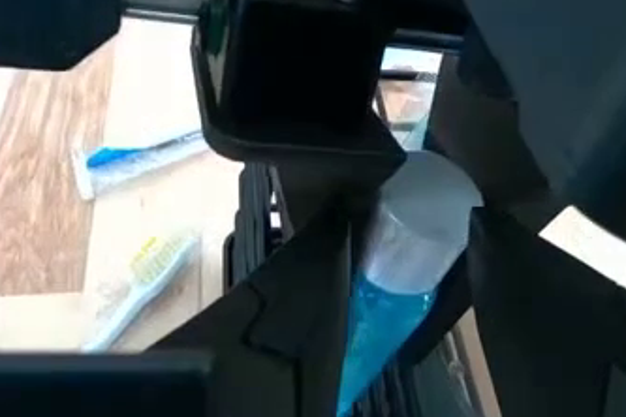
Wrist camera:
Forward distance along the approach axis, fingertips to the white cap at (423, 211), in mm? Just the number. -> 5
